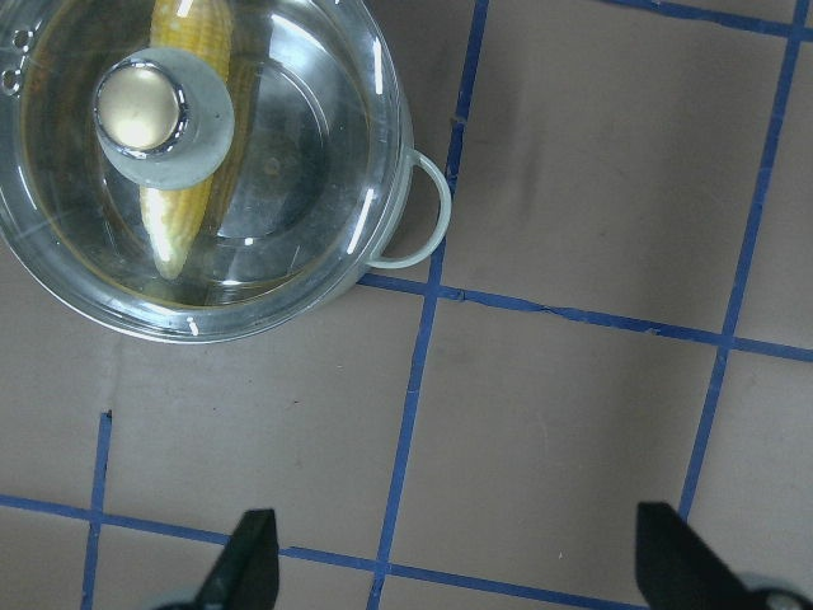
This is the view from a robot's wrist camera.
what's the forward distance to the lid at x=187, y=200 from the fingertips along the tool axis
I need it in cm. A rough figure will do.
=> 23cm.
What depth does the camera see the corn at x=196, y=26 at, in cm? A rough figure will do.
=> 36cm.
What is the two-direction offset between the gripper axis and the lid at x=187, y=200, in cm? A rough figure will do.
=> 16cm left, 11cm up.
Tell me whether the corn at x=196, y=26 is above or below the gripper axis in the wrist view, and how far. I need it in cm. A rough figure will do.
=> 21cm up.
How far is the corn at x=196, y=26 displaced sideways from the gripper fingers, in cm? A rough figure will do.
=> 14cm left.
